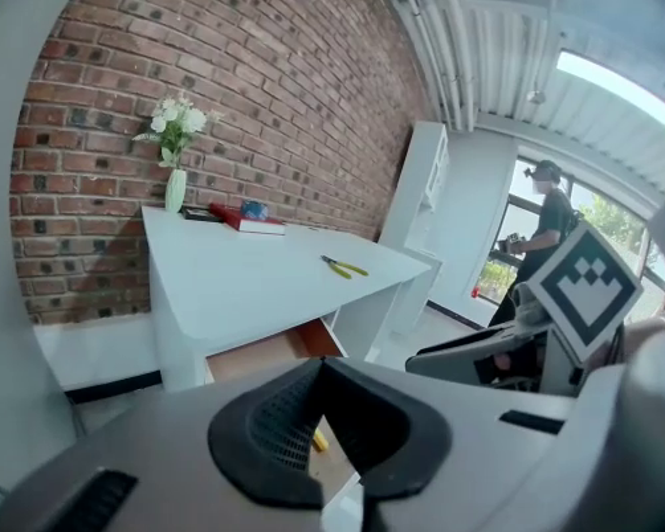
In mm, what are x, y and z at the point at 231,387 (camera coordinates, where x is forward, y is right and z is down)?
(72, -43, 53)

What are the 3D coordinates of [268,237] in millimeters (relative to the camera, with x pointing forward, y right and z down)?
(535, -178, -80)

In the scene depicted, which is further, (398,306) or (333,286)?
(398,306)

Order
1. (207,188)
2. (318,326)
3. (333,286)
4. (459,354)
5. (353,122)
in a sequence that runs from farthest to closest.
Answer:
(353,122) > (207,188) > (318,326) > (333,286) > (459,354)

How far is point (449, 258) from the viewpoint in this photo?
8.526ft

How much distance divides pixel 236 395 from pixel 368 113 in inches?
57.53

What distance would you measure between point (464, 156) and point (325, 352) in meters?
3.178

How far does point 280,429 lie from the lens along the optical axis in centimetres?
6.8

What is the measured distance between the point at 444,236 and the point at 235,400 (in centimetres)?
304.2

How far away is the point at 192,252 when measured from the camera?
0.931ft

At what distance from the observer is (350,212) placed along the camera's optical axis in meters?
1.368

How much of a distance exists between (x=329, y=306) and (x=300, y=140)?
2.682 feet

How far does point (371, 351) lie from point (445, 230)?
2167 millimetres

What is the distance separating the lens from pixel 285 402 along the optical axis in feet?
0.243

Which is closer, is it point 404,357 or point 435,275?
point 404,357

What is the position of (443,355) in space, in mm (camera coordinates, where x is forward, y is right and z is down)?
(143, 90, 72)

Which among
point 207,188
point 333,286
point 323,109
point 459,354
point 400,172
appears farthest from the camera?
point 400,172

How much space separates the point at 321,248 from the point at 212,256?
364 millimetres

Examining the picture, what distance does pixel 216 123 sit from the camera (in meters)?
0.507

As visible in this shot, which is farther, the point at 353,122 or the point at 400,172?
the point at 400,172

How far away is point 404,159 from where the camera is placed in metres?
1.761

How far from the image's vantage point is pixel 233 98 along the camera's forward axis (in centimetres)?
50.5

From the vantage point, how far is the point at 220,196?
2.078 ft
